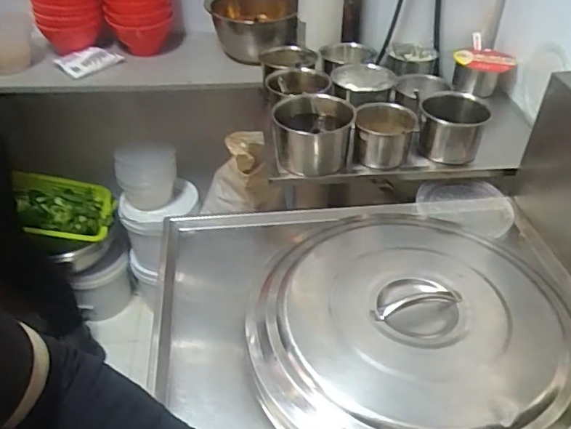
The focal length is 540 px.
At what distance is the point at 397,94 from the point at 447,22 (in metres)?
0.40

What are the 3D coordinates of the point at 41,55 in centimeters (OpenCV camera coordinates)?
(-60.9, -39.5, 133.4)

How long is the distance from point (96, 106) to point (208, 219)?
717 mm

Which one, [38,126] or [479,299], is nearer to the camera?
[479,299]

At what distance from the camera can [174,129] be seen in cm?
147.9

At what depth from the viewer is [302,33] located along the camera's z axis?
123.3cm

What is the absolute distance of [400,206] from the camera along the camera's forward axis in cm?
97.1

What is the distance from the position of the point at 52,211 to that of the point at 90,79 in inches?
18.06

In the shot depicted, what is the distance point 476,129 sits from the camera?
0.97 meters

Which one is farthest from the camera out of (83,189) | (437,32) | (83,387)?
(83,189)

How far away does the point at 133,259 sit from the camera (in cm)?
160.5

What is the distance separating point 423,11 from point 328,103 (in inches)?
21.78

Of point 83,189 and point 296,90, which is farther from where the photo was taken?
point 83,189

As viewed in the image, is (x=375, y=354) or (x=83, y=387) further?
(x=375, y=354)

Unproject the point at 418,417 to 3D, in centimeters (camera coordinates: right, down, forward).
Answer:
(15.1, 23.1, 60.8)

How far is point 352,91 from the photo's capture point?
1.07m

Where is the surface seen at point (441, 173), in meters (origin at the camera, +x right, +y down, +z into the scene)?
(0.294, -0.077, 1.010)

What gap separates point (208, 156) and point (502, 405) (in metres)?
1.06

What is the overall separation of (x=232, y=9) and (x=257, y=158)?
1.207 ft

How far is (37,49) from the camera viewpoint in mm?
1321

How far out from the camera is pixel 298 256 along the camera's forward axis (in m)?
0.87

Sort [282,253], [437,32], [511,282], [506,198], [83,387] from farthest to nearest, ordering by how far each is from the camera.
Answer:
[437,32]
[506,198]
[282,253]
[511,282]
[83,387]

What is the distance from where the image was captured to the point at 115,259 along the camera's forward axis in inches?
63.92
